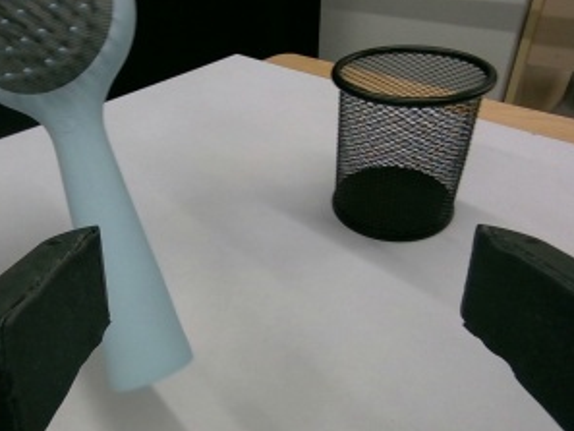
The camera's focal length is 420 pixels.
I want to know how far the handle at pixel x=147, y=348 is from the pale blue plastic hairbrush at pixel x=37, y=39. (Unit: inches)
Just about 4.8 in.
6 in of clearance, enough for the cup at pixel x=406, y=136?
Yes.
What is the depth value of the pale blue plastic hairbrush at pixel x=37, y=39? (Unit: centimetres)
Roughly 15.7 cm from the viewpoint.
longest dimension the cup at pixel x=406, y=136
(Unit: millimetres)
Somewhere around 123 mm.
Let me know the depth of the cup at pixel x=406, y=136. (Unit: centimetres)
About 22.5 cm from the camera.
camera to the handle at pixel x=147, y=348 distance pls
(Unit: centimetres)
I'd say 14.5 cm.
